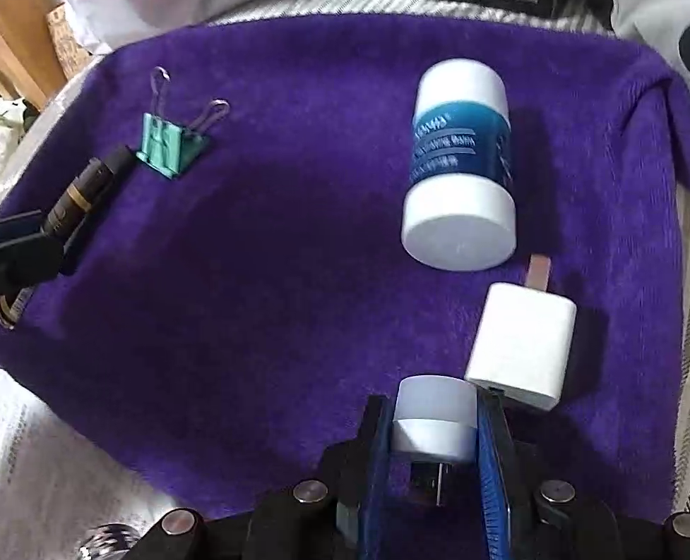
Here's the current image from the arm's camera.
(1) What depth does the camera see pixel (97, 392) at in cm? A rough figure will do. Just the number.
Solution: 16
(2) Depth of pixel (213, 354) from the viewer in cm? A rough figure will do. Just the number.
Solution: 16
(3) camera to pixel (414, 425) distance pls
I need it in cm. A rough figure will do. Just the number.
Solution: 10
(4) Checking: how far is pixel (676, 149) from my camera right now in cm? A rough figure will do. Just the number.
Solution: 13
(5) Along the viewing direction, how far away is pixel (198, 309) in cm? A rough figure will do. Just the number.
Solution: 17
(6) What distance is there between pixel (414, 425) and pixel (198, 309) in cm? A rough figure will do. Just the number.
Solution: 10
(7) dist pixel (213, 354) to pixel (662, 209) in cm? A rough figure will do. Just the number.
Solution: 16
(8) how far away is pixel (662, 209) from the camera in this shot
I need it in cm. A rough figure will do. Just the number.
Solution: 11
